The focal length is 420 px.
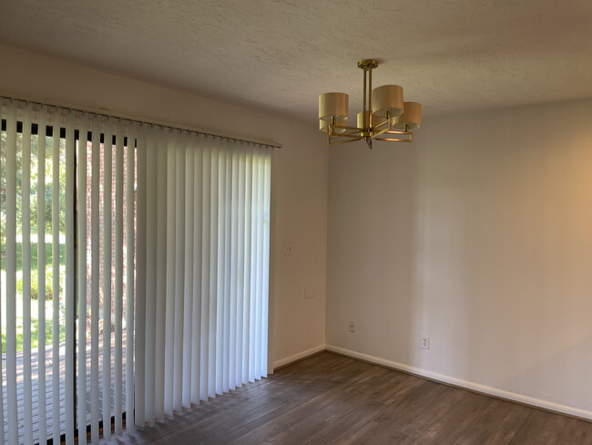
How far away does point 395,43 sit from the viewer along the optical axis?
2.20 metres

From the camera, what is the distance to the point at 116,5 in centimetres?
184

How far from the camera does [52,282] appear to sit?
2.48 metres

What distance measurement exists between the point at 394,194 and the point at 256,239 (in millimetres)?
1467

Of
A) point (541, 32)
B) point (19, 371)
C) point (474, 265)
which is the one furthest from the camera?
point (474, 265)

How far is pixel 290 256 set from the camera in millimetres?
4207

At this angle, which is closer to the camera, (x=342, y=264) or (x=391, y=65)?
(x=391, y=65)

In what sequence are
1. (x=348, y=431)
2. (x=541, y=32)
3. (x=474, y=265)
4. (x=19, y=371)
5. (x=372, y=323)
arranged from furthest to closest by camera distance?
(x=372, y=323), (x=474, y=265), (x=348, y=431), (x=19, y=371), (x=541, y=32)

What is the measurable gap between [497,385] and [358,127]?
8.63ft

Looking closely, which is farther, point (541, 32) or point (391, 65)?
point (391, 65)

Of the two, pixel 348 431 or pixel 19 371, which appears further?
pixel 348 431

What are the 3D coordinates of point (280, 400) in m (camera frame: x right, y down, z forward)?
(-0.12, 1.45, 3.43)

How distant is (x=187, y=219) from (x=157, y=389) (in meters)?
1.25

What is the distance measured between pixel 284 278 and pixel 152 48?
2454 mm

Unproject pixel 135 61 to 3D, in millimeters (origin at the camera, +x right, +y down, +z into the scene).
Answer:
(-974, -974, 2553)

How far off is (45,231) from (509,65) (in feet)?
9.50

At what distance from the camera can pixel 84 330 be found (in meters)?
2.64

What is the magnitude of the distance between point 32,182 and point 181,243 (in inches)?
41.0

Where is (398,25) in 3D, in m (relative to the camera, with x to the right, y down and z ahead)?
(0.49, -0.93, 2.00)

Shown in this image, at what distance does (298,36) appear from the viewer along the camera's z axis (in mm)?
2131

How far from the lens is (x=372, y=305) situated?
4348 mm

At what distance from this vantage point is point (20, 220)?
2.37m

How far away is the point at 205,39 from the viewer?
2195mm
